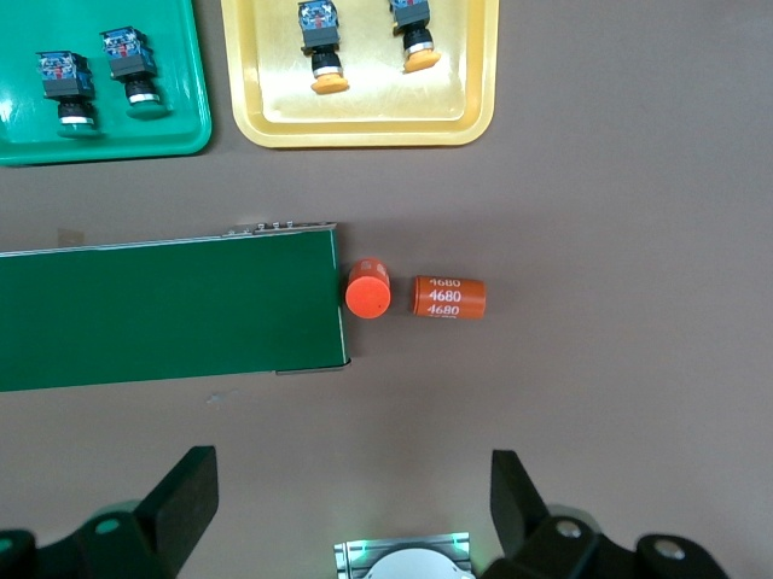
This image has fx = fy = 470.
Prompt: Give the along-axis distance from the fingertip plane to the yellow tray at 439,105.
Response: Roughly 36.4 cm

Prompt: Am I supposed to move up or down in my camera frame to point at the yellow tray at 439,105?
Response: Up

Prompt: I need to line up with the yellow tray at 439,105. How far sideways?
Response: Right: 6.7 cm

